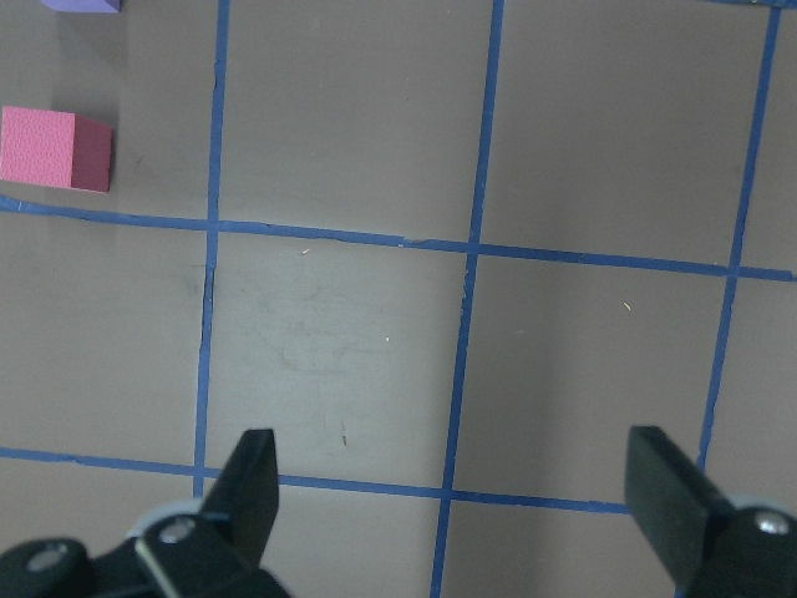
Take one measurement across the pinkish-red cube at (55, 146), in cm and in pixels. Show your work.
Actual size ≈ 5.2 cm
Endpoints: (52, 185), (59, 112)
Size in pixels = √((59 - 52)² + (185 - 112)²) = 73 px
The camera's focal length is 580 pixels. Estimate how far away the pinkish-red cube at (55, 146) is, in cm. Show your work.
Distance from the camera = focal length × actual size / size in pixels = 580 × 5.2 / 73 = 41.3 cm
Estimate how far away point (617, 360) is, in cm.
49.5
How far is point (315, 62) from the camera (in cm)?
46.4
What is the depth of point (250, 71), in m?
0.464
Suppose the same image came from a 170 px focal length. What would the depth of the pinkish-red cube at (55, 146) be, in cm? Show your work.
Distance from the camera = focal length × actual size / size in pixels = 170 × 5.2 / 73 = 12.1 cm
